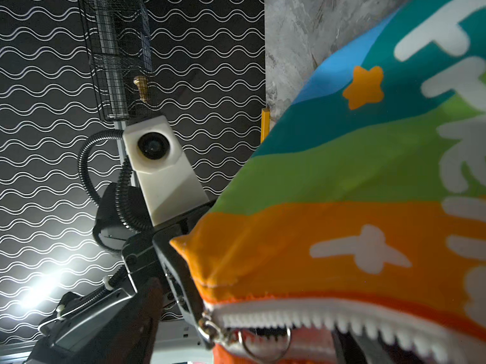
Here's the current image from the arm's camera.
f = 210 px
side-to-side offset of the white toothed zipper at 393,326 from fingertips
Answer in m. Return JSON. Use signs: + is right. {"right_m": 0.04}
